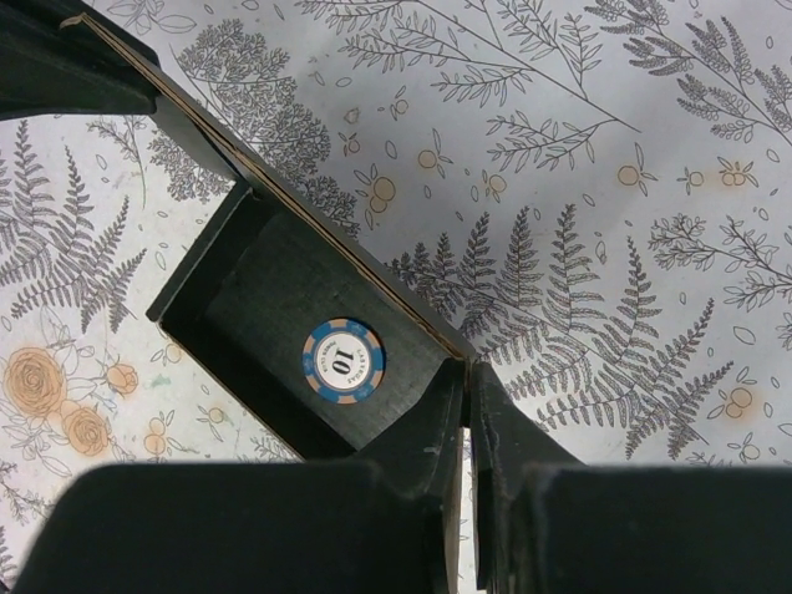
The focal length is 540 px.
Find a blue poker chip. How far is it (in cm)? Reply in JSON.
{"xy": [343, 360], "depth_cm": 24.9}
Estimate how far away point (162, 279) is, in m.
0.273
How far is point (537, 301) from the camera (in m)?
0.240
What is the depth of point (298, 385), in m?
0.256
